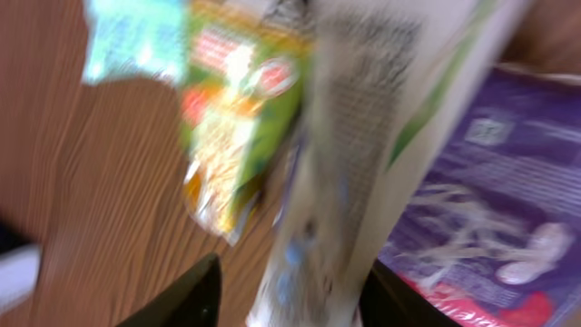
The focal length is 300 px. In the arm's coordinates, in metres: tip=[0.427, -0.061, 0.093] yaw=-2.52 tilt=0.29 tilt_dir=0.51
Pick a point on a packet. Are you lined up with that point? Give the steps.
Packet: at (483, 246)
Going straight down, the gripper lands at: (334, 160)
Gap right in the picture: about 0.068 m
Gap up in the picture: about -0.005 m
Picture right, in the arm's axes = (cos(yaw), sin(yaw)) = (cos(-2.52), sin(-2.52)) = (-0.813, -0.582)
Picture up, in the arm's axes = (-sin(yaw), cos(yaw)) = (0.582, -0.813)
Move = gap right * picture right + gap up * picture up = 0.068 * (-0.813, -0.582) + (-0.005) * (0.582, -0.813) = (-0.058, -0.036) m
Target = tip + move = (0.427, -0.061) + (-0.058, -0.036) = (0.369, -0.097) m
Distance to move = sqrt((-0.058)^2 + (-0.036)^2) = 0.068 m
Lined up (within 0.02 m)? 0.068 >= 0.02, so no
